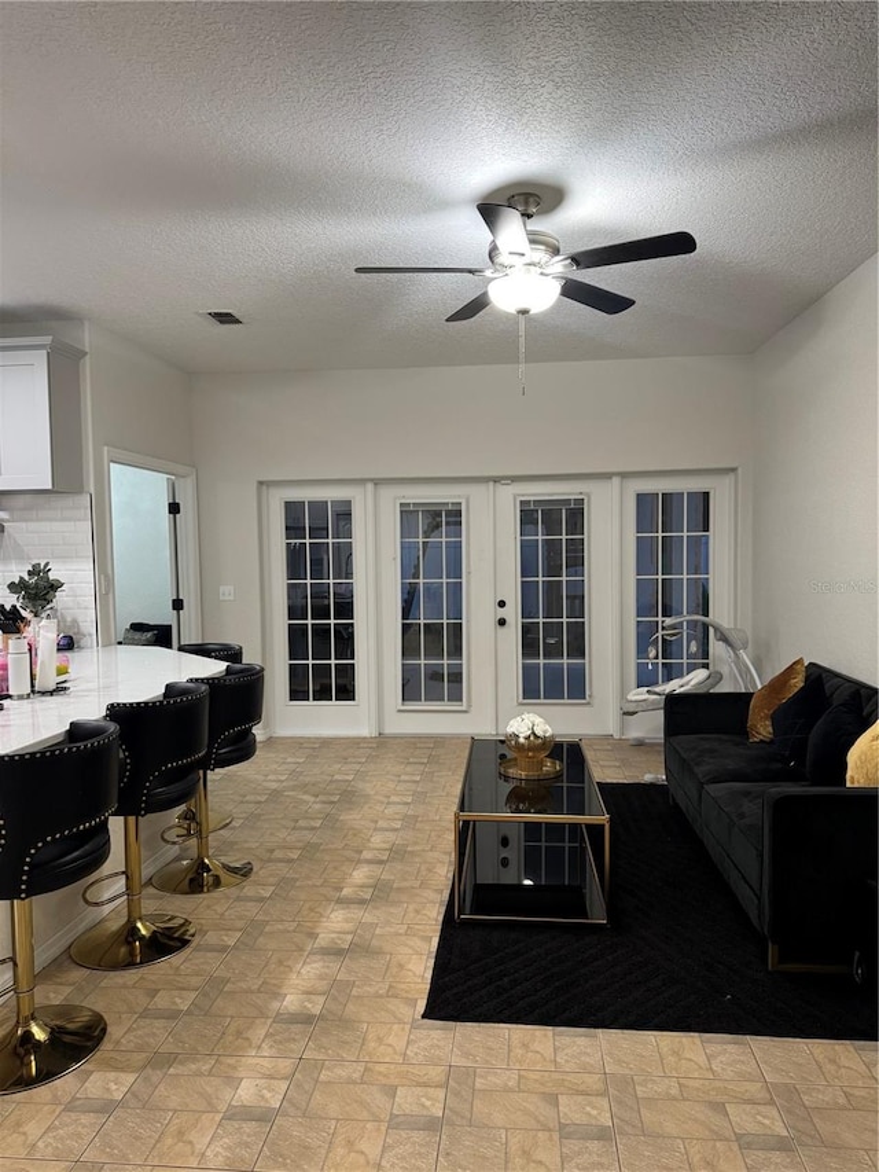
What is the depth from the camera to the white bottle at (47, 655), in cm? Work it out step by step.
Edge pixels: (47, 618), (46, 692)
Actual size across the view ≈ 33.6 cm
Apparent size = √((47 − 46)² + (692 − 618)²) = 74 px
Focal length ≈ 800 px
Depth = focal length × actual size ÷ apparent size = 800 × 33.6 ÷ 74 = 363.2 cm
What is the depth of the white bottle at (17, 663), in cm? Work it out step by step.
Edge pixels: (17, 636), (19, 699)
Actual size across the view ≈ 27.0 cm
Apparent size = √((19 − 17)² + (699 − 636)²) = 63 px
Depth = focal length × actual size ÷ apparent size = 800 × 27.0 ÷ 63 = 342.9 cm
